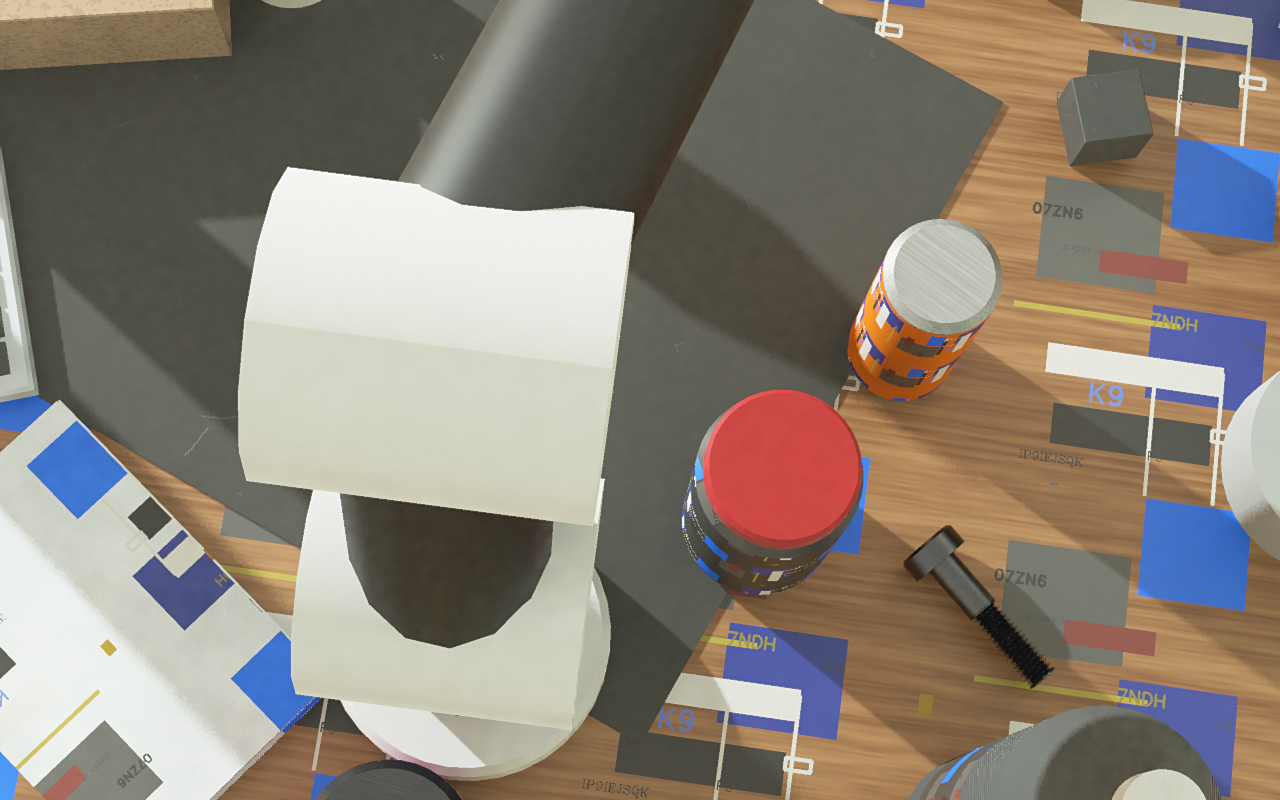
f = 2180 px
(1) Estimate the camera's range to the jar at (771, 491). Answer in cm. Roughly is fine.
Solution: 93 cm.
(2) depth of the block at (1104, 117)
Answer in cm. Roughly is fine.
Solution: 108 cm.
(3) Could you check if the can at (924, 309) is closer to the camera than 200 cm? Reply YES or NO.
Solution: YES.
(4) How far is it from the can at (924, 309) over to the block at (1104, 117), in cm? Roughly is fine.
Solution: 20 cm.
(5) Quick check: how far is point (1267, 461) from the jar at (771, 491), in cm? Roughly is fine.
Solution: 26 cm.
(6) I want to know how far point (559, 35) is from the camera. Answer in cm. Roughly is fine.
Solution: 70 cm.
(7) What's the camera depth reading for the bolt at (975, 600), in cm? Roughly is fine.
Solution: 104 cm.
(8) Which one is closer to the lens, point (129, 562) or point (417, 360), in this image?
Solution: Point (417, 360).
